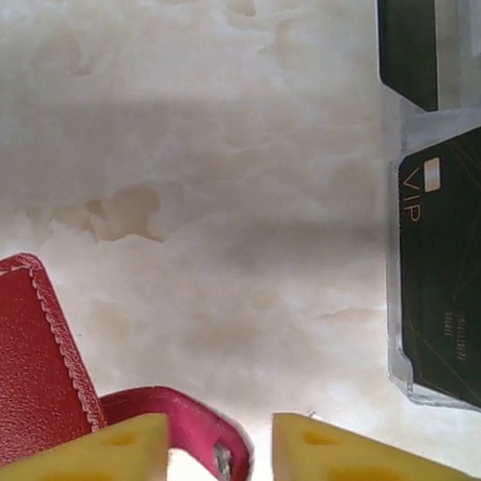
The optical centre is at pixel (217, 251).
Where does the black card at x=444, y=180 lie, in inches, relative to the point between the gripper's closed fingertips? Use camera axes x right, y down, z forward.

(3.0, -2.3, 2.8)

